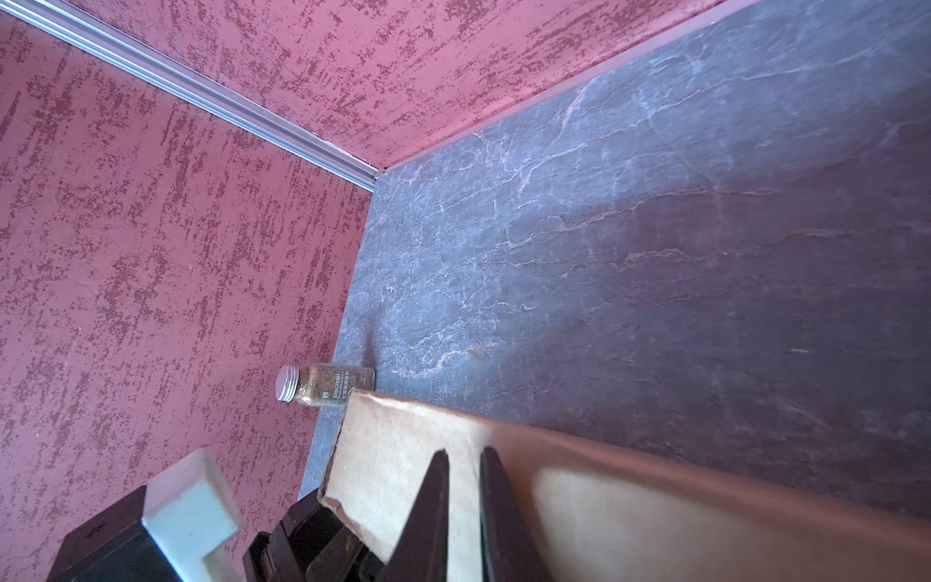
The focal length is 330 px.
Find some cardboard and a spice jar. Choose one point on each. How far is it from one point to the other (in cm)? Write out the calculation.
Cardboard: pixel (616, 493), depth ≈ 6.9 cm
Spice jar: pixel (318, 384), depth ≈ 40.9 cm
Difference across the image ≈ 22.4 cm
Depth difference = 40.9 - 6.9 = 34.0 cm
Distance = √(difference across the image² + depth difference²) = √(22.4² + 34.0²) = 40.7 cm
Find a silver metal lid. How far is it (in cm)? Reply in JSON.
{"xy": [286, 384], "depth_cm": 38.9}
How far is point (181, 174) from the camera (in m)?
0.50
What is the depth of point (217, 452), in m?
0.54
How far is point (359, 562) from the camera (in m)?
0.15
